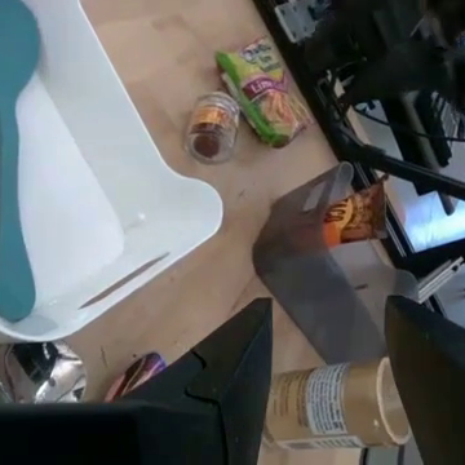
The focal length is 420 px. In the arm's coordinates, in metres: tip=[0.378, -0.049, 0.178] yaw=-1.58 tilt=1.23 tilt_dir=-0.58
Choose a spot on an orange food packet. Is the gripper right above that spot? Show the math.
Orange food packet: at (354, 217)
Where the gripper would land: (16, 385)
Gap right in the image ≈ 0.182 m
Gap up in the image ≈ 0.163 m
Image right, in the arm's axes = (cos(yaw), sin(yaw)) = (cos(-1.58), sin(-1.58)) = (-0.009, -1.000)
Image up, in the arm's axes = (-sin(yaw), cos(yaw)) = (1.000, -0.009)
Move = gap right * image right + gap up * image up = 0.182 * (-0.009, -1.000) + 0.163 * (1.000, -0.009) = (0.161, -0.183) m
New position = tip + move = (0.378, -0.049) + (0.161, -0.183) = (0.539, -0.232) m
Distance to move = sqrt(0.161^2 + (-0.183)^2) = 0.244 m
Lined up (within 0.02 m)? 0.244 >= 0.02, so no
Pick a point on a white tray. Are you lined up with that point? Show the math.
White tray: at (116, 215)
Where the gripper would land: (16, 385)
Gap right in the image ≈ 0.032 m
Gap up in the image ≈ 0.115 m
Image right, in the arm's axes = (cos(yaw), sin(yaw)) = (cos(-1.58), sin(-1.58)) = (-0.009, -1.000)
Image up, in the arm's axes = (-sin(yaw), cos(yaw)) = (1.000, -0.009)
Move = gap right * image right + gap up * image up = 0.032 * (-0.009, -1.000) + 0.115 * (1.000, -0.009) = (0.115, -0.033) m
New position = tip + move = (0.378, -0.049) + (0.115, -0.033) = (0.493, -0.082) m
Distance to move = sqrt(0.115^2 + (-0.033)^2) = 0.120 m
Lined up (within 0.02 m)? 0.120 >= 0.02, so no
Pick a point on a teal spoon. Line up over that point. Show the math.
Teal spoon: at (1, 23)
Where the gripper would land: (16, 385)
Gap right in the image ≈ -0.072 m
Gap up in the image ≈ 0.175 m
Image right, in the arm's axes = (cos(yaw), sin(yaw)) = (cos(-1.58), sin(-1.58)) = (-0.009, -1.000)
Image up, in the arm's axes = (-sin(yaw), cos(yaw)) = (1.000, -0.009)
Move = gap right * image right + gap up * image up = -0.072 * (-0.009, -1.000) + 0.175 * (1.000, -0.009) = (0.176, 0.070) m
New position = tip + move = (0.378, -0.049) + (0.176, 0.070) = (0.554, 0.021) m
Distance to move = sqrt(0.176^2 + 0.070^2) = 0.189 m
Lined up before the move (within 0.02 m)? 0.189 >= 0.02, so no
